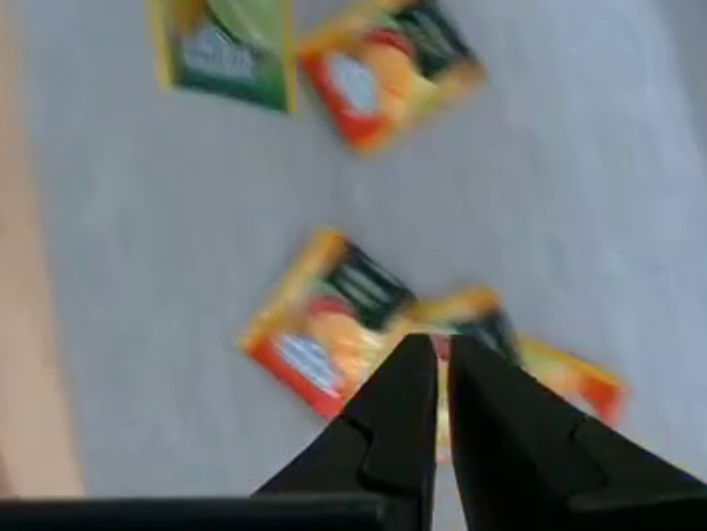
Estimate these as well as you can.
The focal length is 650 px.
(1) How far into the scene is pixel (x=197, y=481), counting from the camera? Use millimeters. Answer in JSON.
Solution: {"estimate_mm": 324}
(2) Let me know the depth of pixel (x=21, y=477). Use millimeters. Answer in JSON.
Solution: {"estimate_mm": 333}
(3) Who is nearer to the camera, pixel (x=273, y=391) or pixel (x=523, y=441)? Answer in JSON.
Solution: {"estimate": "pixel (x=523, y=441)"}
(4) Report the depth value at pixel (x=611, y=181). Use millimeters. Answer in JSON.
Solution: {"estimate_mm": 309}
